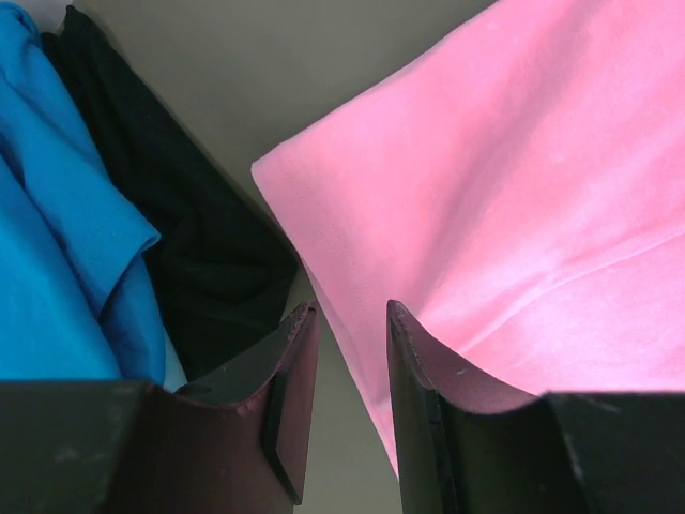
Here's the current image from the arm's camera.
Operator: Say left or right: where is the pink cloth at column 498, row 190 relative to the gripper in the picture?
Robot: right
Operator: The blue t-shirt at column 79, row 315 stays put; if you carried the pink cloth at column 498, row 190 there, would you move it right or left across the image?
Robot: left
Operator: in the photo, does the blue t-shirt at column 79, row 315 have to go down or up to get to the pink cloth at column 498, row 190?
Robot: up
